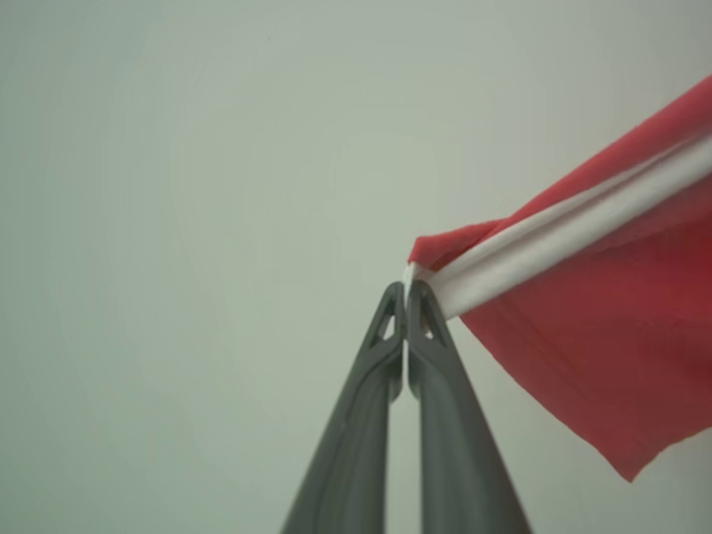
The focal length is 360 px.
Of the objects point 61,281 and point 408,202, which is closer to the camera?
point 408,202

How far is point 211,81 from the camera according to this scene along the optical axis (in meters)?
0.433

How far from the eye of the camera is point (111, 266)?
447mm

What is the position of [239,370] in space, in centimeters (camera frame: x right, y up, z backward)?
(-12.9, -11.7, -41.4)

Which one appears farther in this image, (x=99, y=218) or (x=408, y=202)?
(x=99, y=218)

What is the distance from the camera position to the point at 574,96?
34.6 cm

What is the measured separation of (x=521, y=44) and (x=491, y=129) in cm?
9.6

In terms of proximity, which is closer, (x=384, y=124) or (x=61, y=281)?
(x=384, y=124)

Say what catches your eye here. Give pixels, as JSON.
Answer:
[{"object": "red garment", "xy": [667, 334]}, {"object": "white band", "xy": [630, 199]}]

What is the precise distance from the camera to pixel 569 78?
1.141 ft

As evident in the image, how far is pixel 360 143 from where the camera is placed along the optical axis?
398mm

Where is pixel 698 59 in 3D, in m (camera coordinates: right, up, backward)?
(0.331, 0.204, -0.304)

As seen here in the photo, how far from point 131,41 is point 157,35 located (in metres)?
0.033

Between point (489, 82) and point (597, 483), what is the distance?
0.450m

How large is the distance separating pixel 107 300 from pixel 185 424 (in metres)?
0.172

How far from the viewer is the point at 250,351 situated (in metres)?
0.412

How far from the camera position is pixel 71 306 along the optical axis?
45.2 centimetres

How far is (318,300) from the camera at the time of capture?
1.314 ft
